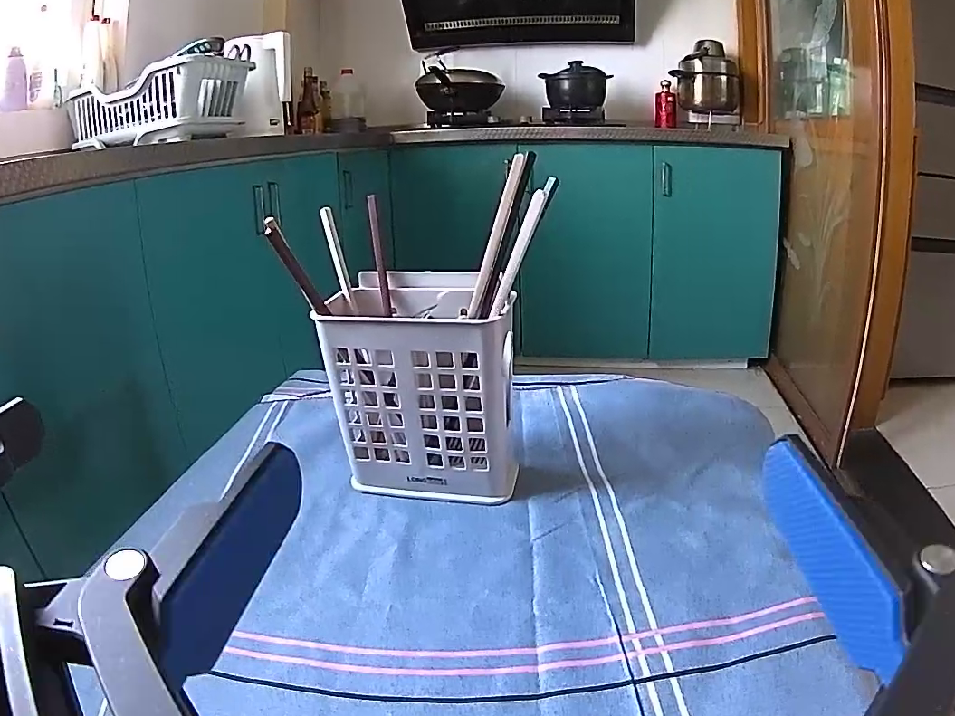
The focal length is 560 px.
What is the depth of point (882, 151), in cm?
103.1
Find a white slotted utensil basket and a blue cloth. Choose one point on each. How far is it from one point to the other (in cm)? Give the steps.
White slotted utensil basket: pixel (419, 383), depth ~ 39.5 cm
Blue cloth: pixel (430, 685), depth ~ 24.7 cm
Gap across the image ~ 15.3 cm
Depth gap = 39.5 - 24.7 = 14.8 cm
Straight-line distance = sqrt(gap across the image**2 + depth gap**2) = sqrt(15.3**2 + 14.8**2) = 21.3 cm
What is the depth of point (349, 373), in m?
0.399
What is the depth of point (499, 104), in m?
2.165
